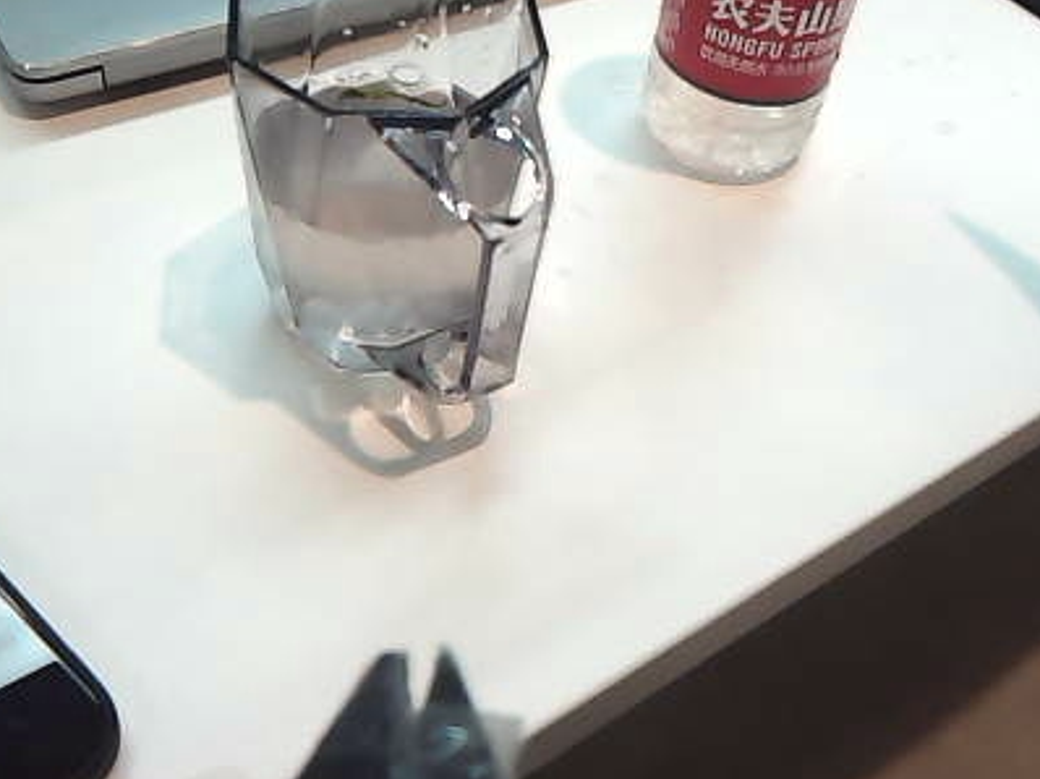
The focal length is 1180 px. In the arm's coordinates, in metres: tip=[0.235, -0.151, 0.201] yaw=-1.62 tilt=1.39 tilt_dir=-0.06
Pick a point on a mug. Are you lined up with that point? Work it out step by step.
Mug: at (393, 184)
Spot straight below the gripper: below the picture
Offset right in the picture ≈ -0.020 m
Offset up in the picture ≈ 0.170 m
Picture right, in the arm's axes = (cos(yaw), sin(yaw)) = (cos(-1.62), sin(-1.62)) = (-0.049, -0.999)
Picture up, in the arm's axes = (-sin(yaw), cos(yaw)) = (0.999, -0.049)
Move = offset right × picture right + offset up × picture up = -0.020 × (-0.049, -0.999) + 0.170 × (0.999, -0.049) = (0.171, 0.012) m
Goal = tip + move = (0.235, -0.151) + (0.171, 0.012) = (0.406, -0.139) m
Distance to move = √(0.171² + 0.012²) = 0.171 m
Lined up (within 0.02 m)? 0.171 ≥ 0.02, so no
